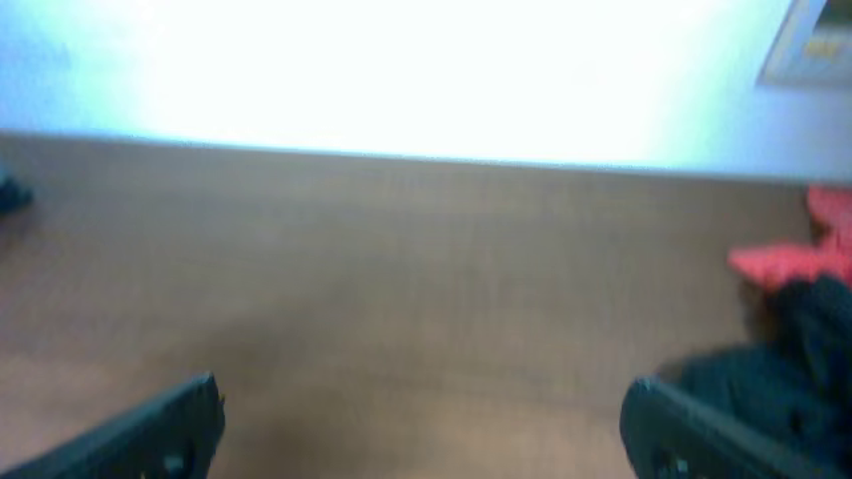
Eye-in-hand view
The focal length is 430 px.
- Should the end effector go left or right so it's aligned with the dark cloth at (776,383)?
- Right
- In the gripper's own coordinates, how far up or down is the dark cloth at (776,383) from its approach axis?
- Down: 6.4 inches
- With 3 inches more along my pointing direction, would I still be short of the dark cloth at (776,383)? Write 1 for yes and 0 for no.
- 1
